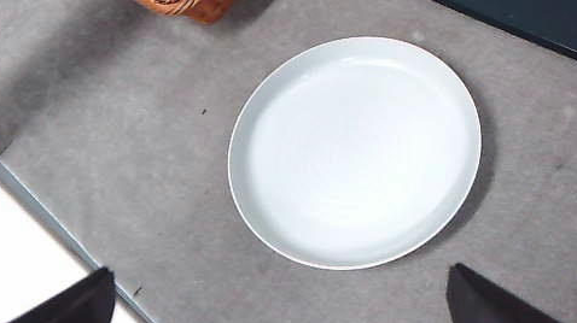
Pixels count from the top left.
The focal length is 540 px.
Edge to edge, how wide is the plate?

18.4 cm.

